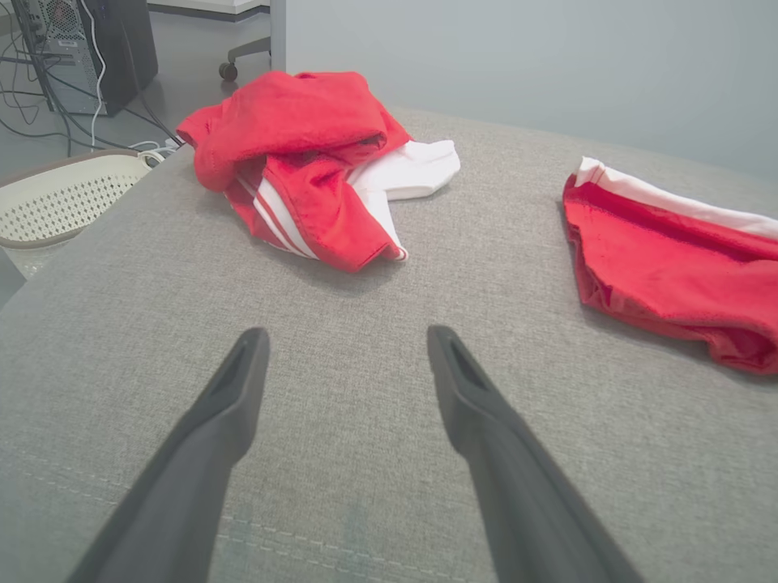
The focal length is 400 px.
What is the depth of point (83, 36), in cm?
100.8
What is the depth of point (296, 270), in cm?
23.5
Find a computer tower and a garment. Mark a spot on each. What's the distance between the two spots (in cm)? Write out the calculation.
Computer tower: pixel (61, 43), depth ≈ 102.0 cm
Garment: pixel (302, 126), depth ≈ 23.3 cm
Gap in the image plane ≈ 97.3 cm
Depth gap = 102.0 - 23.3 = 78.7 cm
Straight-line distance = sqrt(gap in the image plane^2 + depth gap^2) = sqrt(97.3^2 + 78.7^2) = 125.1 cm
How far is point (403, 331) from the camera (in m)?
0.210
